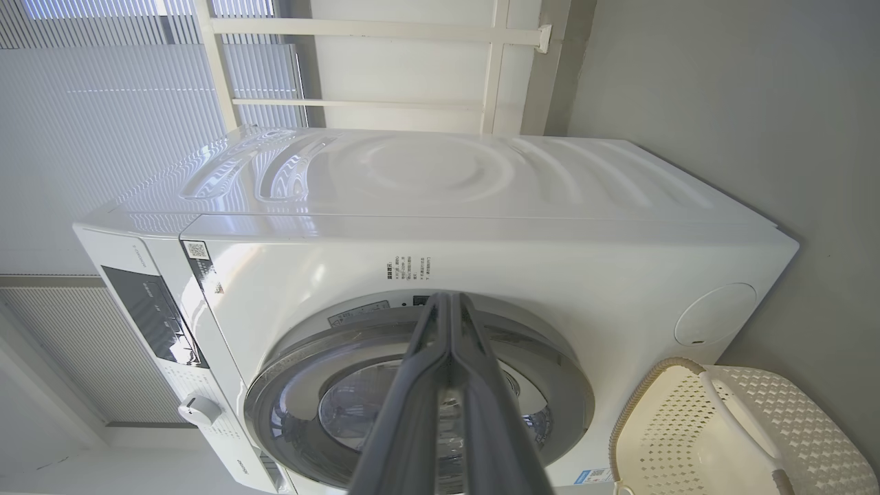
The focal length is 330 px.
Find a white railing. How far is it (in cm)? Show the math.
Pixel: (215, 26)
Endpoints: (209, 66), (500, 66)
Size in pixels = 500 − 209 = 291 px
Real size ≈ 78.8 cm
Distance from the camera = focal length × real size / size in pixels = 330 × 78.8 / 291 = 89.4 cm
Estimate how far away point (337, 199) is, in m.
0.40
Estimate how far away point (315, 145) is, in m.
0.55
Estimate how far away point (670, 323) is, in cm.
40.4
